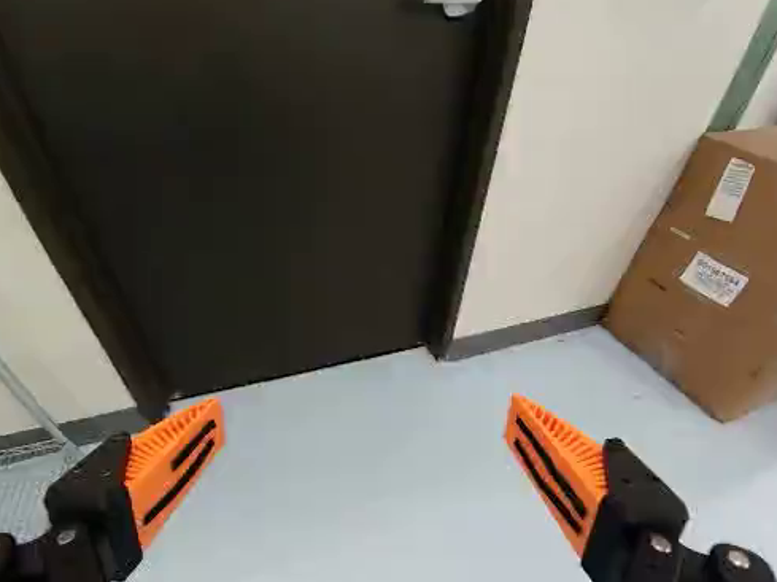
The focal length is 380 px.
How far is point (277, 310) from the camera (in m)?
1.133
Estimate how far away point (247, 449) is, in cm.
107.6
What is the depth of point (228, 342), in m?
1.150
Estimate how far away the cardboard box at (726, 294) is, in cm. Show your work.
Real size ≈ 84.3 cm
Opposite edges: (726, 132), (726, 420)
Size in pixels = 420 - 132 = 288 px
Distance = focal length * real size / size in pixels = 380 * 84.3 / 288 = 111.2 cm
